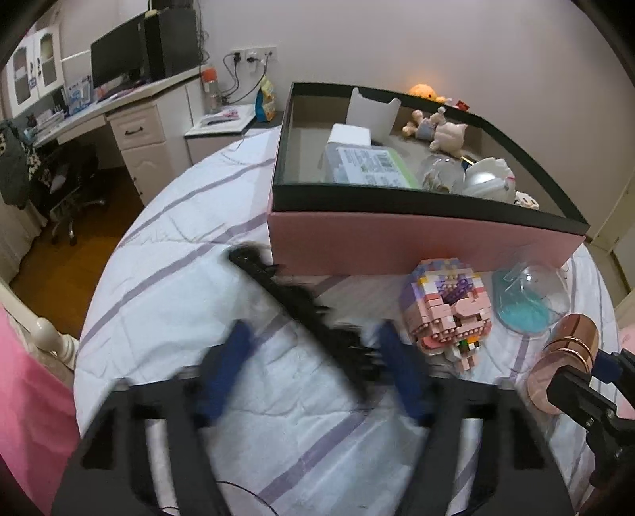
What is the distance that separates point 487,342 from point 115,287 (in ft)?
0.760

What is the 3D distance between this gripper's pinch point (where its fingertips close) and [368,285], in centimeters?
3.8

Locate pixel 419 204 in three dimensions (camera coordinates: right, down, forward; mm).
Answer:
(48, -25, 101)

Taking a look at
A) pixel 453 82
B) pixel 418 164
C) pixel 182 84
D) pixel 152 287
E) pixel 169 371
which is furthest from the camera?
pixel 453 82

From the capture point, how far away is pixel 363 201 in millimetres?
100

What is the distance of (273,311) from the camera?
0.396ft

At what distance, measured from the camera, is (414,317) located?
11.0 centimetres

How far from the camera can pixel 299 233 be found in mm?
111

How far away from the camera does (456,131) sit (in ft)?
0.735

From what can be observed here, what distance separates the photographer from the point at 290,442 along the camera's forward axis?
0.081 m

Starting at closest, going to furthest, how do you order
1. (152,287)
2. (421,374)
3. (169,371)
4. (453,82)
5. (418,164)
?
(421,374)
(169,371)
(152,287)
(418,164)
(453,82)

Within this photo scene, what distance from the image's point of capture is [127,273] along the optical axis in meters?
0.127

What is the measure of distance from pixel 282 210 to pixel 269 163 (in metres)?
0.130

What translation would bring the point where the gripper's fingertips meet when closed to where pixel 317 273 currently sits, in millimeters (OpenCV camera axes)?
(4, -28, 4)

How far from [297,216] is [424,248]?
69 millimetres

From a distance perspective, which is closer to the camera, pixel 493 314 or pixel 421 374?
pixel 421 374

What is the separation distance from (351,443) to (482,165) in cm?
20.8

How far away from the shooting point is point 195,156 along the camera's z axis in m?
1.005

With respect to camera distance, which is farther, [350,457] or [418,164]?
[418,164]

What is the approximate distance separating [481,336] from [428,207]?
0.234 ft

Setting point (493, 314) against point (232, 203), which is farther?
point (232, 203)

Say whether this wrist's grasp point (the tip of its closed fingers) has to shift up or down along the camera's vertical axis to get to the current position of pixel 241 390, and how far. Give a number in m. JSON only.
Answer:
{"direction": "down", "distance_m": 0.022}

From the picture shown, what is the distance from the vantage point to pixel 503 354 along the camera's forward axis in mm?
106

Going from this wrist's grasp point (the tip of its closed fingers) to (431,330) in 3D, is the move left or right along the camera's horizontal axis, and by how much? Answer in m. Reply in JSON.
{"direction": "right", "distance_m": 0.056}

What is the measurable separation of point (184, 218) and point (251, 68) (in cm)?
126.2

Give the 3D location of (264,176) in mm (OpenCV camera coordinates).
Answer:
(-40, -71, 195)

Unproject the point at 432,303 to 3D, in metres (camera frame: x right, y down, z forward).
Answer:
(0.057, 0.020, 0.105)
